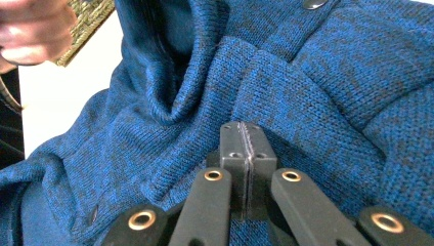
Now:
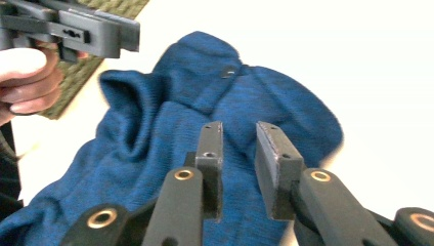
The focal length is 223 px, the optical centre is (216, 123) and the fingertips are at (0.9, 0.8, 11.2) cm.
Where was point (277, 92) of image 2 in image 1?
[418, 29]
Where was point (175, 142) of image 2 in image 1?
[238, 101]
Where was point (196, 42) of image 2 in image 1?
out of view
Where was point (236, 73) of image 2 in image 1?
[331, 4]
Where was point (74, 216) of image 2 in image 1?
[79, 182]
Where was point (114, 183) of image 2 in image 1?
[132, 147]
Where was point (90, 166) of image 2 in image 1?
[103, 121]
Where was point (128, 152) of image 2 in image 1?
[163, 112]
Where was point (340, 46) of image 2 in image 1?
out of view
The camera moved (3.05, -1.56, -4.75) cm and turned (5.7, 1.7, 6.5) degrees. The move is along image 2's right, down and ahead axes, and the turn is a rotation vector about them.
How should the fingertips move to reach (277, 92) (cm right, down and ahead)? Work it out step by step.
In image 1: (418, 29)
Lens distortion: small
Corrected for the turn = (418, 29) rotated by (-5.7, -1.7, -6.5) degrees = (389, 36)
Parallax in x = 389 - 277 = 112 px
Pixels from centre = 389 - 216 = 173 px
Depth = (focal length · move right - pixels from centre · move ahead) / parallax = (223 · 3.05 - 173 · (-4.75)) / 112 = (680.15 - (-821.75)) / 112 = 1501.9 / 112 = 13.4 cm
Right of the camera = (x - centre x) · depth / focal length = (277 - 216) · 13.4 / 223 = 3.7 cm
Down from the camera = (y - centre y) · depth / focal length = (92 - 123) · 13.4 / 223 = -1.9 cm
From the fingertips = (right, down, depth) - fingertips = (3.7, -1.9, 13.4) - (0.9, 0.8, 11.2) = (2.8, -2.7, 2.2) cm
Would the fingertips close on that exact spot? no
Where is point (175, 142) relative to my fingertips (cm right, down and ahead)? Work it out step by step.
In image 1: (238, 101)
Lens distortion: small
Corrected for the turn = (238, 101) rotated by (-5.7, -1.7, -6.5) degrees = (230, 121)
Parallax in x = 230 - 175 = 55 px
Pixels from centre = 230 - 216 = 14 px
Depth = (focal length · move right - pixels from centre · move ahead) / parallax = (223 · 3.05 - 14 · (-4.75)) / 55 = (680.15 - (-66.5)) / 55 = 746.65 / 55 = 13.6 cm
Right of the camera = (x - centre x) · depth / focal length = (175 - 216) · 13.6 / 223 = -2.5 cm
Down from the camera = (y - centre y) · depth / focal length = (142 - 123) · 13.6 / 223 = 1.2 cm
From the fingertips = (right, down, depth) - fingertips = (-2.5, 1.2, 13.6) - (0.9, 0.8, 11.2) = (-3.4, 0.4, 2.4) cm
Would the fingertips close on that exact spot? no
